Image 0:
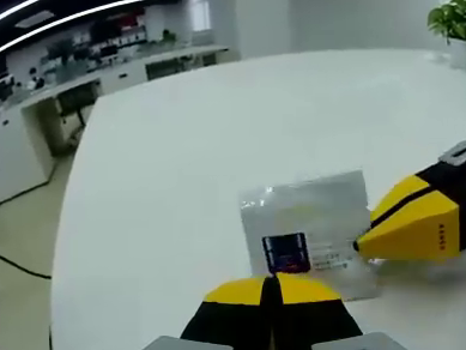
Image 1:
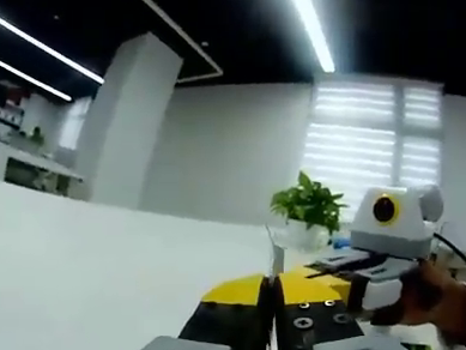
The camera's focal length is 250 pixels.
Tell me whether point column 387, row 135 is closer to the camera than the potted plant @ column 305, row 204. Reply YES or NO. NO
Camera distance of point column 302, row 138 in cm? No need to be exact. 272 centimeters from the camera.
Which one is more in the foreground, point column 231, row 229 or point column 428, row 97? Going with point column 231, row 229.
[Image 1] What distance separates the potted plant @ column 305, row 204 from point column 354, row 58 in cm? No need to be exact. Best guess: 217 centimeters.
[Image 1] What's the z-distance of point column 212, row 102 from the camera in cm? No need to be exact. 343 centimeters, roughly.
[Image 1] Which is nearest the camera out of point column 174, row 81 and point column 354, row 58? Point column 354, row 58 is the nearer one.
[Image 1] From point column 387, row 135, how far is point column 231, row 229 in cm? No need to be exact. roughly 201 centimeters
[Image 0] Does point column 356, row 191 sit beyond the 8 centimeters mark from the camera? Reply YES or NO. YES
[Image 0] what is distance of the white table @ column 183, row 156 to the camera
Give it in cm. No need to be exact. Close to 25 centimeters.
